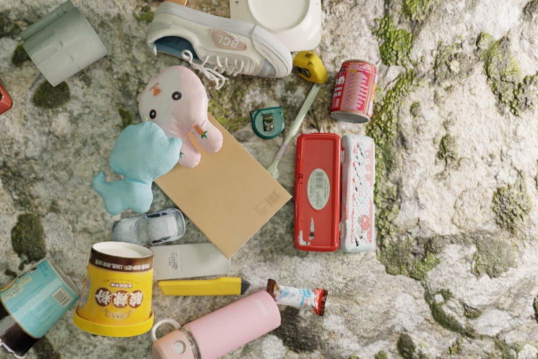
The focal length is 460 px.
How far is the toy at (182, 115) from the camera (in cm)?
73.5
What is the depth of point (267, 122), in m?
0.767
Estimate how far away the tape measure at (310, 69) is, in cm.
77.4
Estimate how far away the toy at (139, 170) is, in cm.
72.8
